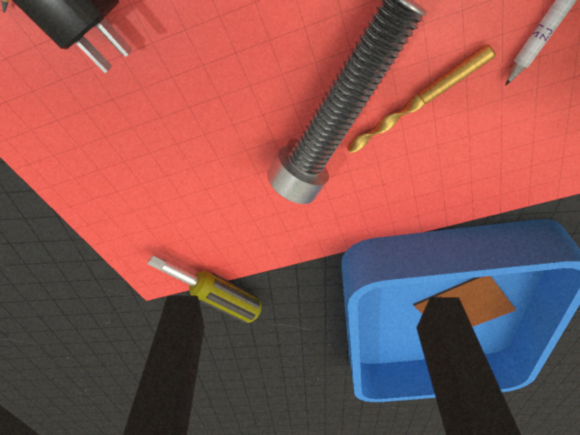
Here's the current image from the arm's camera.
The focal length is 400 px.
- Range to the tray at <451, 258> in meters?
- 0.254m
- Range to the bolt at <343, 101> in meters?
- 0.182m
- Range to the tile at <477, 299> in meters?
- 0.319m
- Range to point <553, 153> in meters?
- 0.232m
- Range to the plug at <74, 24> in meters?
- 0.151m
